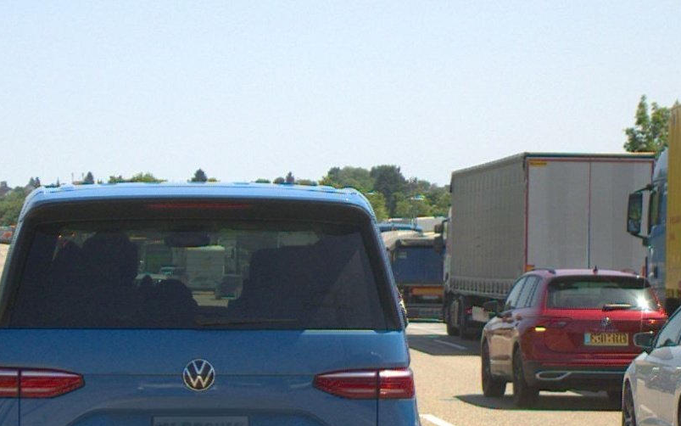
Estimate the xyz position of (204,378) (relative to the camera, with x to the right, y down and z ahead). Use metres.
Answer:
(-0.53, 0.64, 11.31)

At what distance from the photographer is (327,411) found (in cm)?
1138

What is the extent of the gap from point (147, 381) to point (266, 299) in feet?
1.89

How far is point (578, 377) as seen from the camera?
1303 inches

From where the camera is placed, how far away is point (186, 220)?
11.4 m

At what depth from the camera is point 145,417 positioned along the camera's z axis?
1134 cm

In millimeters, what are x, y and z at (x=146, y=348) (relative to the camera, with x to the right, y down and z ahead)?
(-757, 525, 11328)

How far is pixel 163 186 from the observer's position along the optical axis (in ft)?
39.3

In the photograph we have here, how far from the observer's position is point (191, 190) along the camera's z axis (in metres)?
11.6

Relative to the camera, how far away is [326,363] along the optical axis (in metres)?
11.4

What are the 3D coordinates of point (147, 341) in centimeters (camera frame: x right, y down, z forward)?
(-76, 50, 1134)

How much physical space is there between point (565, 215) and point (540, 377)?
901 inches

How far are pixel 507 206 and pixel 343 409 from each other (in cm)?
5255

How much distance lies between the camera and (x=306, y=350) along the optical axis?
11.4 metres

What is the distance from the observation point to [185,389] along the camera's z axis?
37.1 ft
